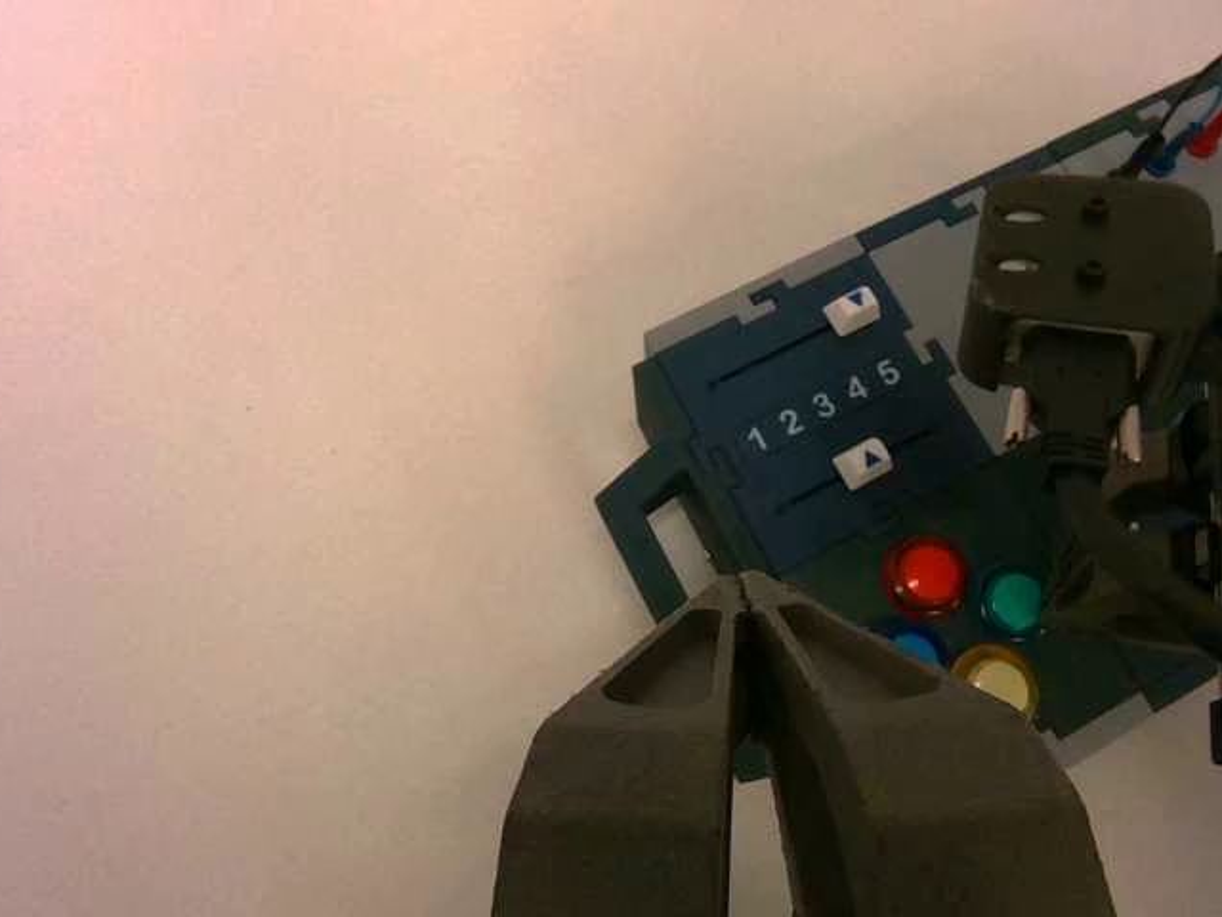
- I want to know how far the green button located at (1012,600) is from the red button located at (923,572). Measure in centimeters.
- Estimated: 3.6 centimeters.
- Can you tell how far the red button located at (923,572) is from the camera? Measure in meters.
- It's about 0.313 meters away.
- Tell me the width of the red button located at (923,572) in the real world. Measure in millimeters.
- The red button located at (923,572): about 31 millimeters.
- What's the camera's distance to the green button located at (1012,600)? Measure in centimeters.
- That's 31.3 centimeters.
